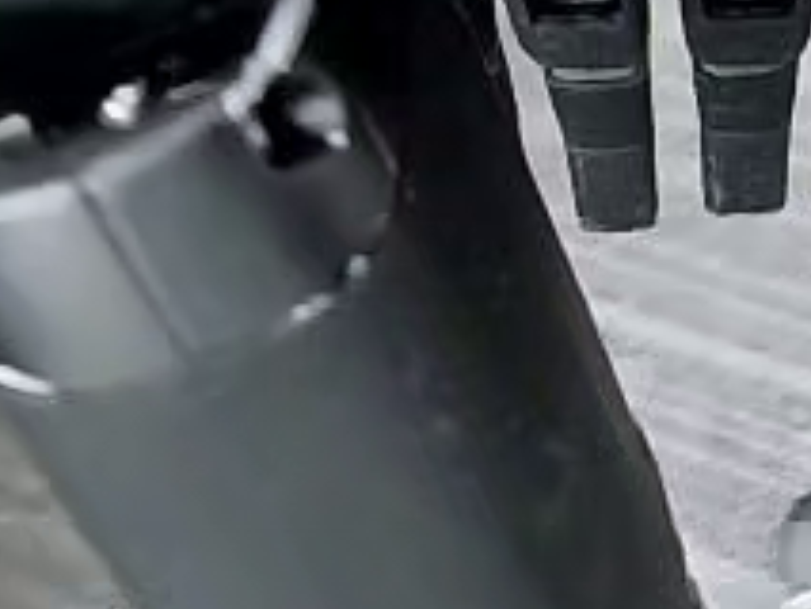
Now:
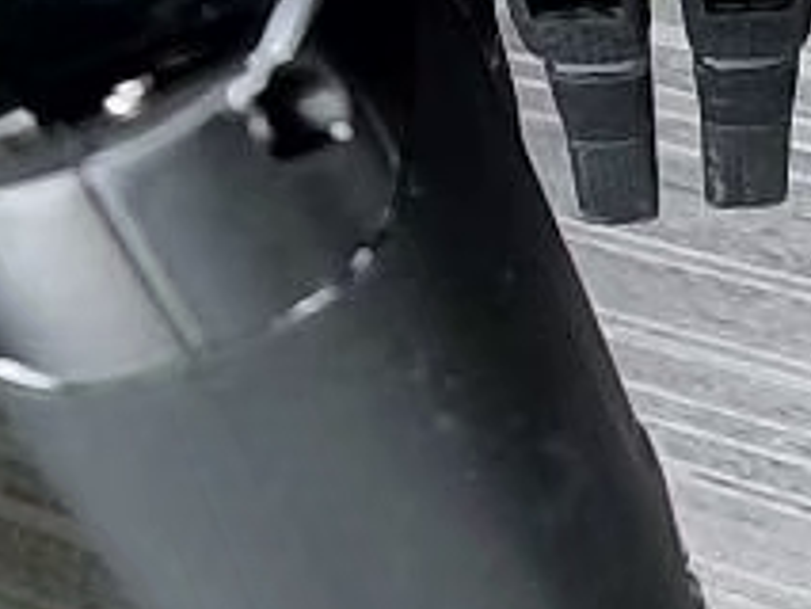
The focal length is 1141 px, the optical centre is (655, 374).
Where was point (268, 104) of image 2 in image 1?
on the gripper
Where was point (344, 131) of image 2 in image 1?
on the gripper
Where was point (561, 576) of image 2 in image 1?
on the gripper
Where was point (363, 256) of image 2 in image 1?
on the gripper
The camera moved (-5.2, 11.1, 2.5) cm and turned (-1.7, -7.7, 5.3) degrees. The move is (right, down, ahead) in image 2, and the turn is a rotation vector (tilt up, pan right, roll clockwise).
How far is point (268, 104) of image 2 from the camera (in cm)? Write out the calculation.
Same point in image 1: it moves with the camera, so can't triangulate
Estimated depth ≈ 5.7 cm
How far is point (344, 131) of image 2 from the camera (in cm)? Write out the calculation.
Same point in image 1: it moves with the camera, so can't triangulate
Estimated depth ≈ 5.9 cm
